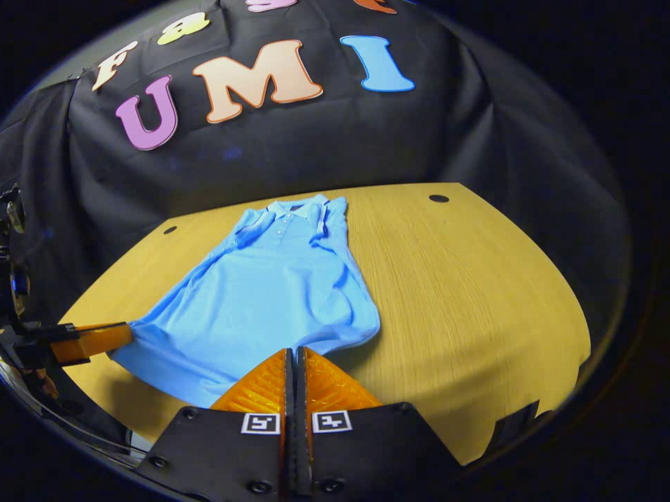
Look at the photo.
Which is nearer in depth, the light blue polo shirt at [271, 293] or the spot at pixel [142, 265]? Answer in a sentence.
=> Weighing the light blue polo shirt at [271, 293] against the spot at pixel [142, 265] for camera distance, the nearer is the light blue polo shirt at [271, 293].
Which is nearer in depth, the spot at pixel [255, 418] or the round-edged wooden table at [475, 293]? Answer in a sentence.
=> Weighing the spot at pixel [255, 418] against the round-edged wooden table at [475, 293] for camera distance, the nearer is the spot at pixel [255, 418].
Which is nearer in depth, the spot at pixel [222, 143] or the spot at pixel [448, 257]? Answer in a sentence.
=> Weighing the spot at pixel [222, 143] against the spot at pixel [448, 257] for camera distance, the nearer is the spot at pixel [448, 257].
